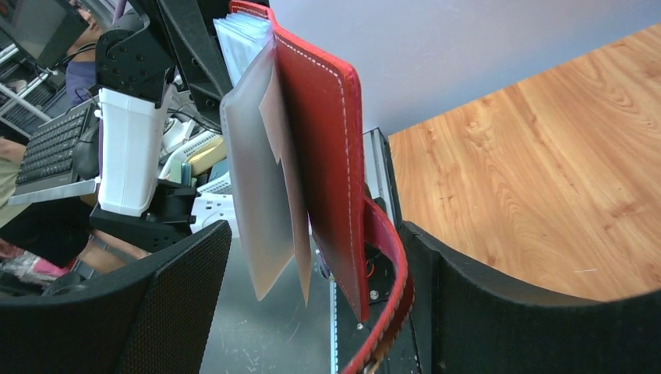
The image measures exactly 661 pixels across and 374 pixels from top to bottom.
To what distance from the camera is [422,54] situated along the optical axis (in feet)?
2.114

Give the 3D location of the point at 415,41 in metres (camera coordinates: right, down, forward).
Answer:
(0.167, -0.270, 0.629)

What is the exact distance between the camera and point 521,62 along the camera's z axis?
0.648 metres

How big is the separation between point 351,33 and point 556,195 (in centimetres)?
43.4

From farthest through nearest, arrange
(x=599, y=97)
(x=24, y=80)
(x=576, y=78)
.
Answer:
(x=24, y=80) → (x=576, y=78) → (x=599, y=97)

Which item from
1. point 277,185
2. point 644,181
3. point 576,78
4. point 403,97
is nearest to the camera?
point 277,185

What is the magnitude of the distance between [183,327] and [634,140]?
1.974 ft

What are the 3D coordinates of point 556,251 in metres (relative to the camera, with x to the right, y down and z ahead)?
(0.296, 0.085, 0.428)

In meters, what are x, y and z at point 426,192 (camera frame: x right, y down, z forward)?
(0.176, 0.014, 0.592)

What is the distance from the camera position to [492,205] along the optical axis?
1.685 ft

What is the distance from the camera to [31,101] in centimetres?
332.0

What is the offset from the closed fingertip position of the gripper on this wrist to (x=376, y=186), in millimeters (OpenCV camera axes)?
(102, -16, 516)

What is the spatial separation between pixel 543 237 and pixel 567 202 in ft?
0.204

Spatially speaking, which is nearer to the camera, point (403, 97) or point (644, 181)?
point (644, 181)

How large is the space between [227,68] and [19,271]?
11.921 ft

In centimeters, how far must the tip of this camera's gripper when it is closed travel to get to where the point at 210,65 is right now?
11.8

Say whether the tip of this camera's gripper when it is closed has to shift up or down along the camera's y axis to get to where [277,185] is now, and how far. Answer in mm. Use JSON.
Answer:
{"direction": "up", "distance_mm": 19}

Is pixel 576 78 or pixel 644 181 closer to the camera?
pixel 644 181

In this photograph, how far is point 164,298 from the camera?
0.089m

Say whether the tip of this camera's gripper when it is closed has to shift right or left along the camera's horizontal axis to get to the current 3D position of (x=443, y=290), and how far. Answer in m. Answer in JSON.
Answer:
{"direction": "right", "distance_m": 0.038}

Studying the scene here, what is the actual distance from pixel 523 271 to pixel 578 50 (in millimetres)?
467

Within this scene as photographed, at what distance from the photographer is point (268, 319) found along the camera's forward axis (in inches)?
23.64

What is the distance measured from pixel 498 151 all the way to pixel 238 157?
22.14 inches

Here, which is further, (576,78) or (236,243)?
(236,243)

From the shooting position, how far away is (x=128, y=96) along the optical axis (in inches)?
12.57

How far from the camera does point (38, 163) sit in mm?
644

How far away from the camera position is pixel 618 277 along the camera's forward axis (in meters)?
0.378
